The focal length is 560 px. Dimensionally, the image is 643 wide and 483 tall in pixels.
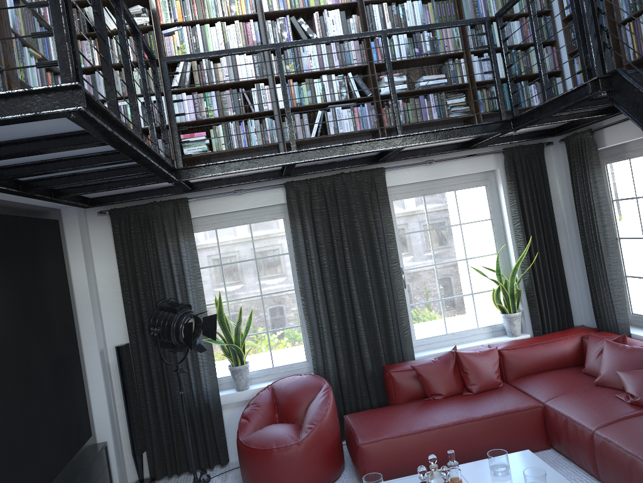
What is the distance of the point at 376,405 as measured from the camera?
4991mm

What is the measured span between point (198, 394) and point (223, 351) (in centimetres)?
42

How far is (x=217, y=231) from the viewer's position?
5167 millimetres

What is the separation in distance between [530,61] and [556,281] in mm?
2069

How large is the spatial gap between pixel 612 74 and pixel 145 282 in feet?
12.7

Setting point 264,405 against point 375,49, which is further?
point 375,49

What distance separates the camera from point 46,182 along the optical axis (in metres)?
3.48

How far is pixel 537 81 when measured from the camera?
541cm

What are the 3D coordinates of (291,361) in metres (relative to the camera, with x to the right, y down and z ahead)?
(-0.28, 1.33, 5.20)

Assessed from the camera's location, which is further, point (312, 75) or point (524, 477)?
point (312, 75)

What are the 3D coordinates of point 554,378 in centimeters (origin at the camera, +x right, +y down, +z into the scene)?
(191, 130, 456)

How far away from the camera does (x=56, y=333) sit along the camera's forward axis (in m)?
4.11

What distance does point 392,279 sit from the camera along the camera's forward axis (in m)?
5.06

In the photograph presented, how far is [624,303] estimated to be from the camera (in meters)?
4.76

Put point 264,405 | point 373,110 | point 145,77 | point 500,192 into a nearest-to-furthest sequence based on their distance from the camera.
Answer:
point 145,77
point 264,405
point 373,110
point 500,192

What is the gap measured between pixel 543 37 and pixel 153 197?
386 cm

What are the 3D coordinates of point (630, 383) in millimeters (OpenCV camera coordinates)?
(2142, 1140, 3855)

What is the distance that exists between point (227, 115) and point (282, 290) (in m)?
1.68

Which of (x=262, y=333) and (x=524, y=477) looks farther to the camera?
(x=262, y=333)

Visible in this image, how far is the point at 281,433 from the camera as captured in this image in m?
4.20

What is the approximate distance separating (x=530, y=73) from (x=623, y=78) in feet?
6.65

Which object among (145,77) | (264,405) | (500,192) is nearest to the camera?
(145,77)

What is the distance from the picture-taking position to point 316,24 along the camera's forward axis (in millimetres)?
4926
